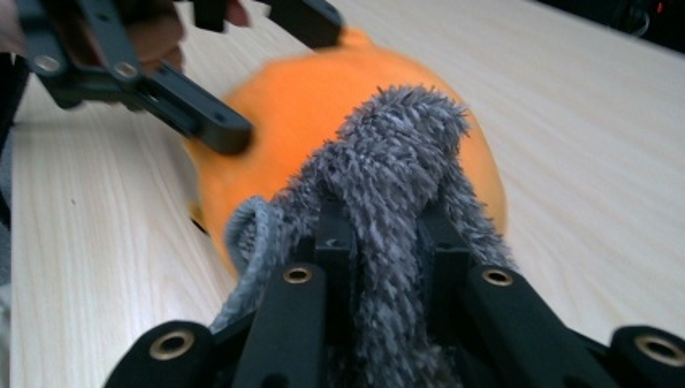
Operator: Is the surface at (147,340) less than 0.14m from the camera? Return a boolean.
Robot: True
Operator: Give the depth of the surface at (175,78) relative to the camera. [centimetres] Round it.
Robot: Roughly 13cm from the viewpoint.
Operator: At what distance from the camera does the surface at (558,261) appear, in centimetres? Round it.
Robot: The depth is 20cm.
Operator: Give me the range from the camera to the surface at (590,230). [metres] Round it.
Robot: Looks like 0.21m.
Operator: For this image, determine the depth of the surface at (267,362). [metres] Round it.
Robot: Estimated at 0.05m.
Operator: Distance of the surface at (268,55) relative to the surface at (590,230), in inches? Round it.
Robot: It's about 12in.
